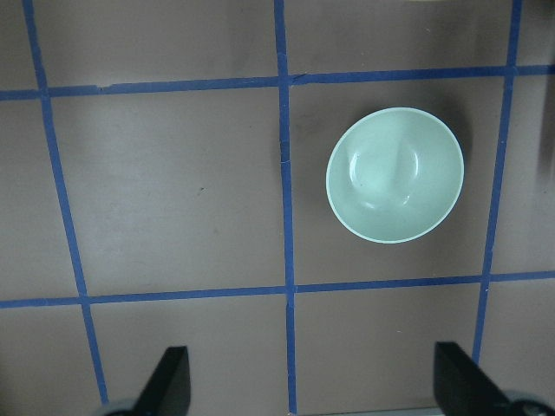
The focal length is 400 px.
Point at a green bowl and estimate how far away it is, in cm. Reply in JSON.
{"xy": [395, 172], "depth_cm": 43.7}
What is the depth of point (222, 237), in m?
0.461
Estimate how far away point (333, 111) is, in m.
0.424
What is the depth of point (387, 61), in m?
0.411
